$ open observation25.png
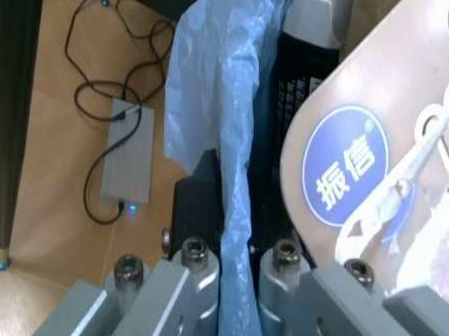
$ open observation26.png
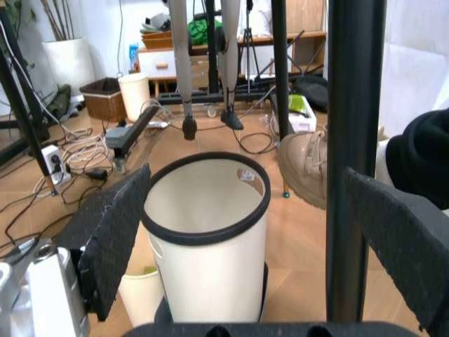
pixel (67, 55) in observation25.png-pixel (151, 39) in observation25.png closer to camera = pixel (67, 55) in observation25.png
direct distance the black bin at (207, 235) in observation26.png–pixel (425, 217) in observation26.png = 0.26 m
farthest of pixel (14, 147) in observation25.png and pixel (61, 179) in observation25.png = pixel (61, 179) in observation25.png
